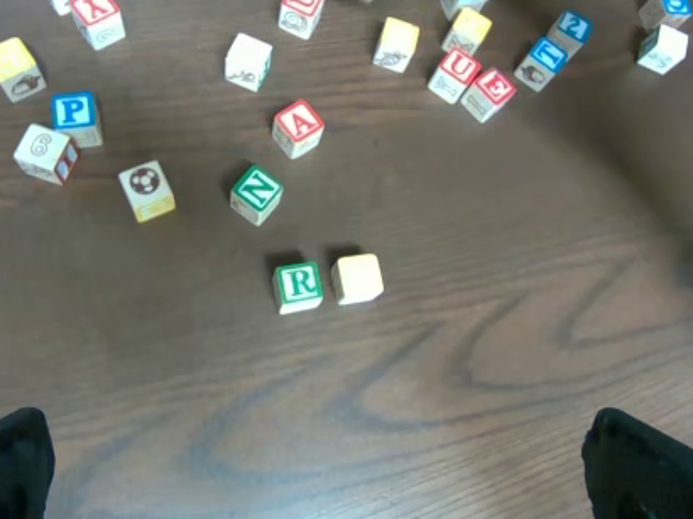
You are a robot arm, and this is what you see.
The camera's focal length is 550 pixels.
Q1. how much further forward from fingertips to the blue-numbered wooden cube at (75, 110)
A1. 33.5 centimetres

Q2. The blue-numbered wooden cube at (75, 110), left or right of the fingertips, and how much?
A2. left 17.5 centimetres

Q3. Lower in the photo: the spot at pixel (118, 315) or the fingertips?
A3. the fingertips

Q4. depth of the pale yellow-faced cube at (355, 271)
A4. 40.6 centimetres

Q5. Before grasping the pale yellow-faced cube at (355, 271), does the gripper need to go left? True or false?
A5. false

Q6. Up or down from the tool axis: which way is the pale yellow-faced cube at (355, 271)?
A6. down

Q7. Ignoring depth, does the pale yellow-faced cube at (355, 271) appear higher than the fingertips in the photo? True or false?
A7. true

